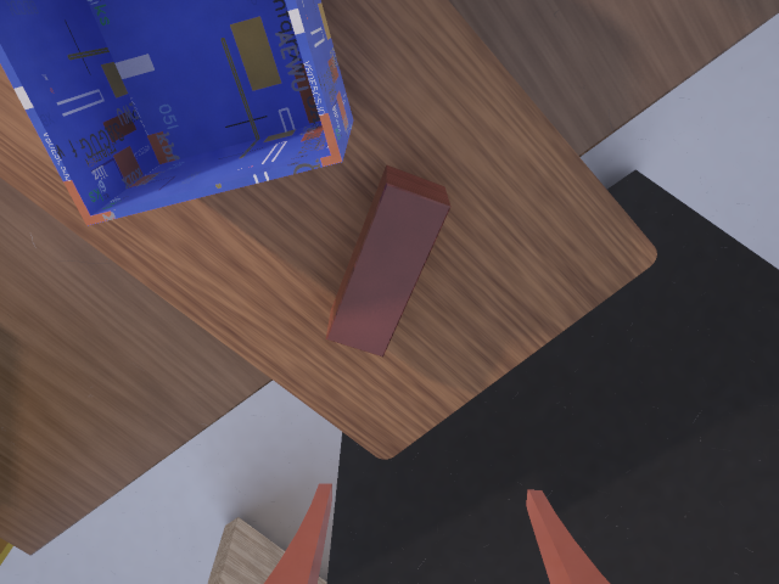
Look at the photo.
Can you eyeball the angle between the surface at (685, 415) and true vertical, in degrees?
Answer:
0 deg
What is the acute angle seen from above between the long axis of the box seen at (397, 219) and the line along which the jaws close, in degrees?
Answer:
70 deg
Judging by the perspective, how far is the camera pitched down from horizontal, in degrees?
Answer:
62 deg
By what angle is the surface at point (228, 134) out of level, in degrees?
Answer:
0 deg
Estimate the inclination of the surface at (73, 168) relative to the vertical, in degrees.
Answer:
1 deg
